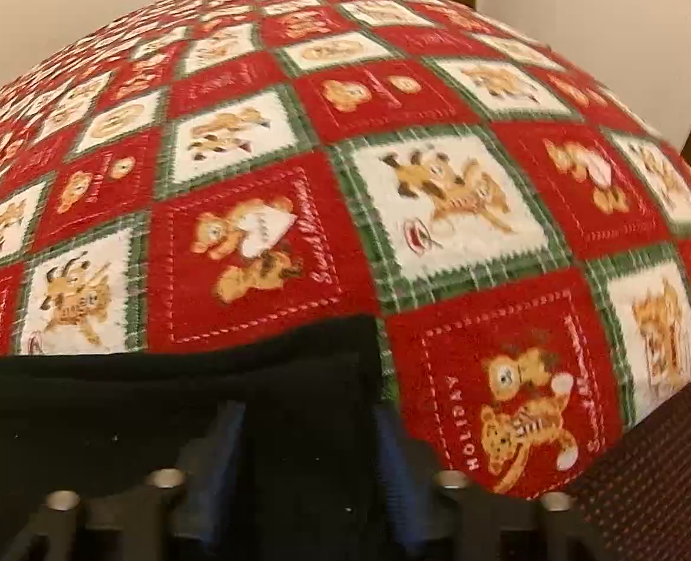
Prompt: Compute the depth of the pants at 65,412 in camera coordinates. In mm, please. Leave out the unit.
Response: 115

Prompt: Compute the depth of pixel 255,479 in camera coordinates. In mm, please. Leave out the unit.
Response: 105

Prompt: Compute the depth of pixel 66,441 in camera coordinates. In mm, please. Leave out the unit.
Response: 110

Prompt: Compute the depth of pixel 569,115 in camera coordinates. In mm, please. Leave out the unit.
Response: 220

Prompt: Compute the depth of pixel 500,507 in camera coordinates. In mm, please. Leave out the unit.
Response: 66

